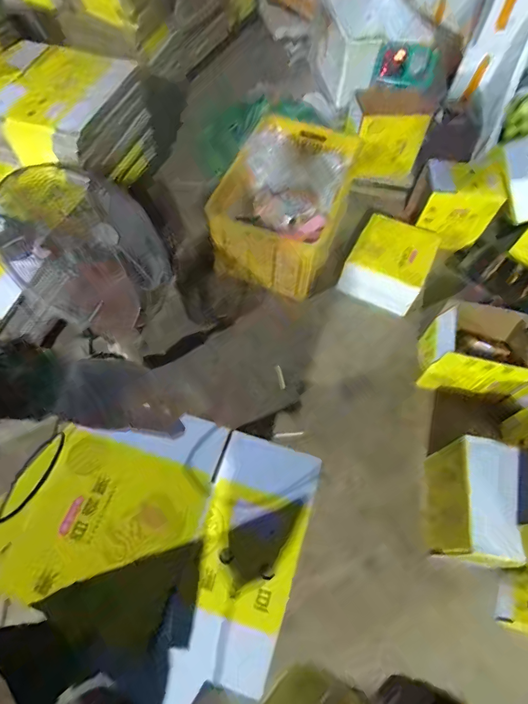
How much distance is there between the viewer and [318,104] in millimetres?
2150

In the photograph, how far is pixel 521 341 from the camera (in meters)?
1.402

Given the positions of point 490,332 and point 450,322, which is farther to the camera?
point 490,332

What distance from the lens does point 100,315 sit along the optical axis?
135.7cm

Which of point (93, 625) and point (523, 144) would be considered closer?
point (93, 625)

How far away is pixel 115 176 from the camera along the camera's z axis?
58.26 inches

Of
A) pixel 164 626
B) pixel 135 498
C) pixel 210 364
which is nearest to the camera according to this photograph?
pixel 164 626

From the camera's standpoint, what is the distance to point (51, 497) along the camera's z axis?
0.683m

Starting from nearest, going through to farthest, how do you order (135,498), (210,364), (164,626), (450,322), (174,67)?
(164,626)
(135,498)
(450,322)
(210,364)
(174,67)

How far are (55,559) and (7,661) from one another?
13.6 centimetres

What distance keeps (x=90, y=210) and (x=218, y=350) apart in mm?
671

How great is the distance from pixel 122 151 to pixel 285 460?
1.318 m

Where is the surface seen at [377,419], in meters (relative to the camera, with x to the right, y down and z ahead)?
(0.381, 0.227, 1.355)

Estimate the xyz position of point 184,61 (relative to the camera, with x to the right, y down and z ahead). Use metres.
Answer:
(-0.415, -1.515, 2.104)

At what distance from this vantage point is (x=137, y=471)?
2.326 feet

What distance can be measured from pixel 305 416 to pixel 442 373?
472mm

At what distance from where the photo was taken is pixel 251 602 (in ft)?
2.043

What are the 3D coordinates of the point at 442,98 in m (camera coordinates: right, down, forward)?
(0.930, -1.318, 2.098)

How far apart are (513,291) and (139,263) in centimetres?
134.5

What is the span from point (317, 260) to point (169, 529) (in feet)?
3.477

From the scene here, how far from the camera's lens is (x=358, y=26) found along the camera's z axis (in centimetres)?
226.3

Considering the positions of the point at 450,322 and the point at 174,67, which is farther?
the point at 174,67

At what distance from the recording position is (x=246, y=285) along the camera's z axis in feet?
5.028
